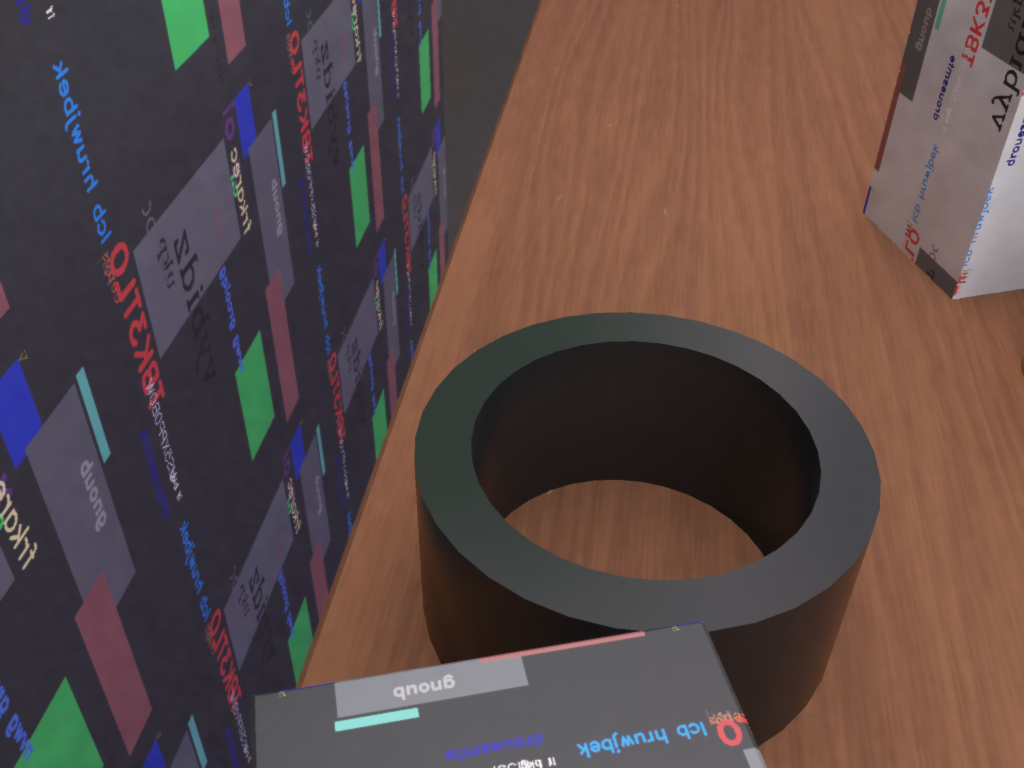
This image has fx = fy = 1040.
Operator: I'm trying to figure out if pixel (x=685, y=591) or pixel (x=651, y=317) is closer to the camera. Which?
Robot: Pixel (x=685, y=591)
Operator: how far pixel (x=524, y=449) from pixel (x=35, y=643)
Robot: ~370mm
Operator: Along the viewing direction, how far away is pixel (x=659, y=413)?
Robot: ~271mm
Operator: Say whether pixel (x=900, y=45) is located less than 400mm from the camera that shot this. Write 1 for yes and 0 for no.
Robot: 0
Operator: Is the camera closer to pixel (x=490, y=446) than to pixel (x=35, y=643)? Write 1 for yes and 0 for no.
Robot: 1
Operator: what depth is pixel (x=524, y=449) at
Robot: ~268mm
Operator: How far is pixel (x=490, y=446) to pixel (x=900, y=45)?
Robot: ~400mm
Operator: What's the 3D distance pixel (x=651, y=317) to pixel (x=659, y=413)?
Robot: ~25mm
